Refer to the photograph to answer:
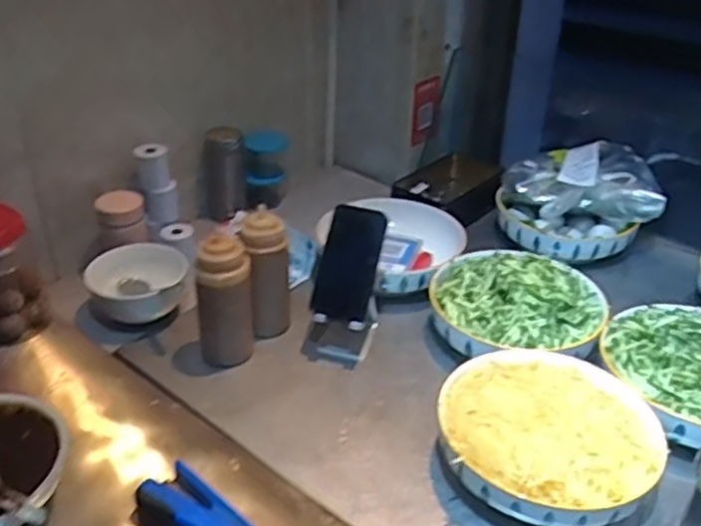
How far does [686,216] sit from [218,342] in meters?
0.861

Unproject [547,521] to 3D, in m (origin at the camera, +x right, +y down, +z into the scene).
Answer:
(0.185, 0.243, 0.660)

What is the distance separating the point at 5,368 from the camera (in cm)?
109.6

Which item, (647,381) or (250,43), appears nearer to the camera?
(647,381)

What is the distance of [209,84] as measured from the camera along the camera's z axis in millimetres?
1168

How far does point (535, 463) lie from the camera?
676mm

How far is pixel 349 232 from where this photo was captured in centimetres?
90.9

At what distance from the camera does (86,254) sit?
108.5 centimetres

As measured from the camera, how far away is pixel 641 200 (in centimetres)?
110.8

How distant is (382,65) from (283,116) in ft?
0.699

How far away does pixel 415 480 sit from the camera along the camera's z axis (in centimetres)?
75.6

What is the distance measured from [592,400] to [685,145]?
2.867 ft

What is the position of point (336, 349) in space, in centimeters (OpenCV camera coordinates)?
(-1.9, 11.5, 94.0)

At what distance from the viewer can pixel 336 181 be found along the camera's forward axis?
1.444 meters

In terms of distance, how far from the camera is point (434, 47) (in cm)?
131.5

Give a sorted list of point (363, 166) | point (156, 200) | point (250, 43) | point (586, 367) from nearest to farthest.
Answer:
point (586, 367) < point (156, 200) < point (250, 43) < point (363, 166)

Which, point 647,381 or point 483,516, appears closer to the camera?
point 483,516

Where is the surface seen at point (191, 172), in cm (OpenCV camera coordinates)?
(-27.0, -15.3, 119.3)

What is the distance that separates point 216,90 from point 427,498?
30.51 inches

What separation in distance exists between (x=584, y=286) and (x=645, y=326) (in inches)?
4.47

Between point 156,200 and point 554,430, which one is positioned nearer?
point 554,430

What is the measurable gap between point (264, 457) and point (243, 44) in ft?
2.595

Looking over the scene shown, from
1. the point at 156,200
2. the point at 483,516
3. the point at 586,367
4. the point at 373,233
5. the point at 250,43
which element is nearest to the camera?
the point at 483,516
